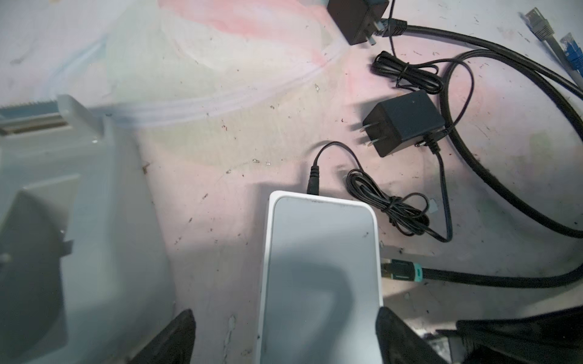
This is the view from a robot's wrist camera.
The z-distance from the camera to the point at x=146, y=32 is 17 cm.
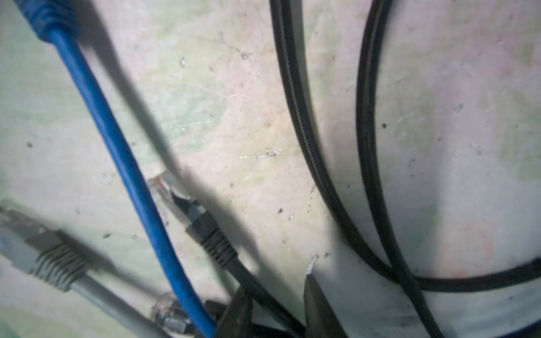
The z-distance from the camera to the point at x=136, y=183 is 7 cm.
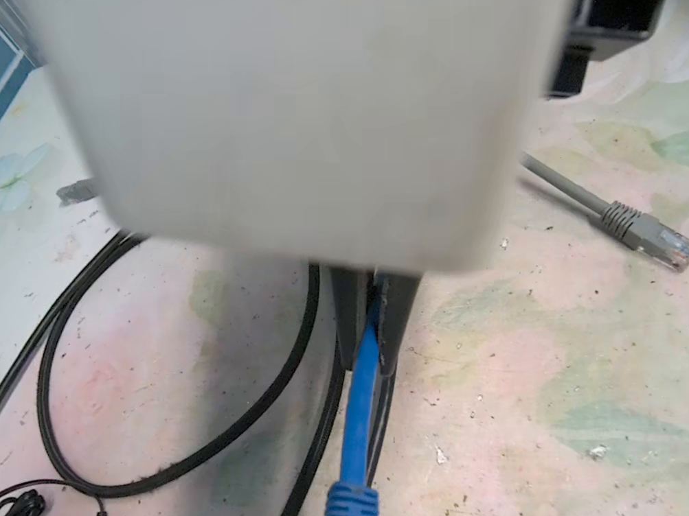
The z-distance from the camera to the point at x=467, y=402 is 21 cm.
